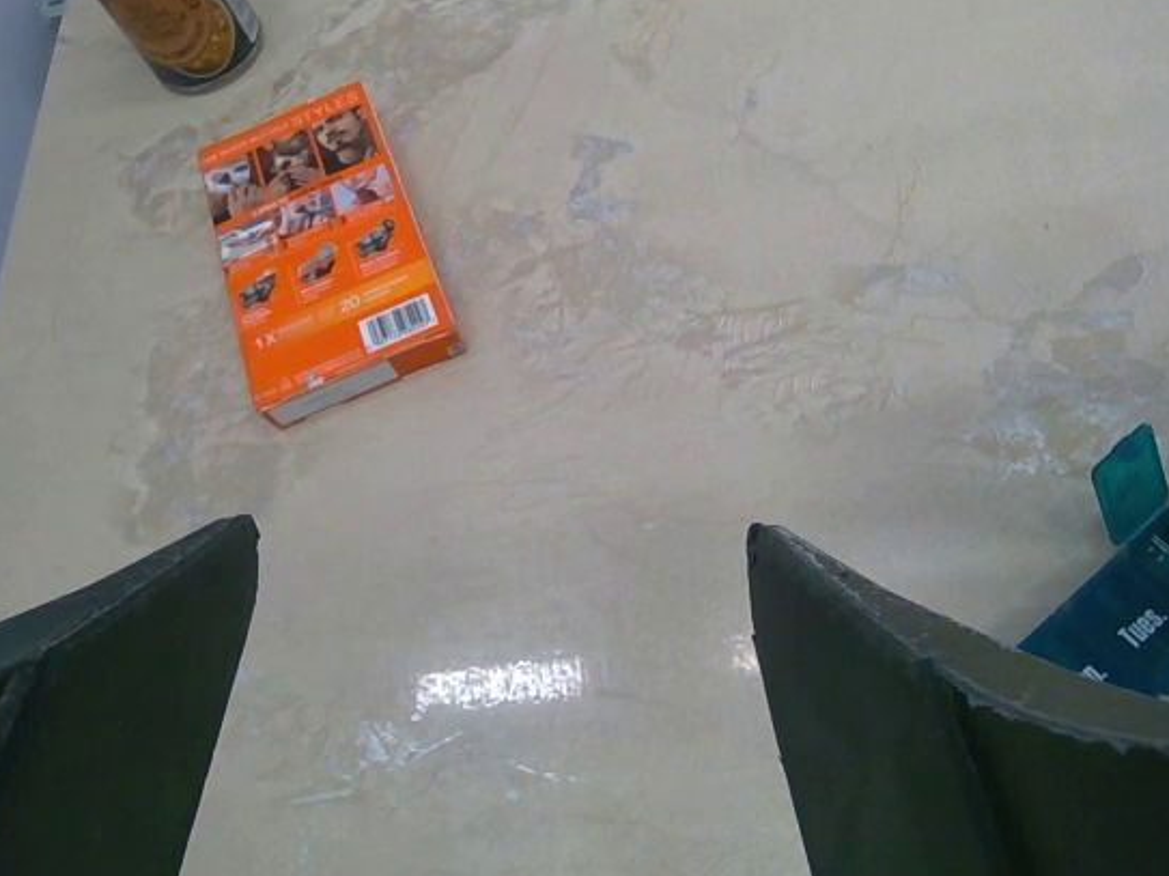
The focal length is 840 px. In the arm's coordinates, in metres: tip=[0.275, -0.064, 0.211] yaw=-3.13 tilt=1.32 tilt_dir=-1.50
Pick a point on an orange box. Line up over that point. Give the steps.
Orange box: pixel (339, 298)
Going straight down, the gripper lands at: (625, 696)
Error right in the picture ~ -0.125 m
Error up in the picture ~ 0.178 m
Picture right, in the arm's axes = (cos(yaw), sin(yaw)) = (cos(-3.13), sin(-3.13)) = (-1.000, -0.012)
Picture up, in the arm's axes = (-sin(yaw), cos(yaw)) = (0.012, -1.000)
Move = error right * picture right + error up * picture up = -0.125 * (-1.000, -0.012) + 0.178 * (0.012, -1.000) = (0.127, -0.176) m
New position = tip + move = (0.275, -0.064) + (0.127, -0.176) = (0.402, -0.240) m
Length of the move = sqrt(0.127**2 + (-0.176)**2) = 0.217 m
Lined up before the move (within 0.02 m)? 0.217 >= 0.02, so no
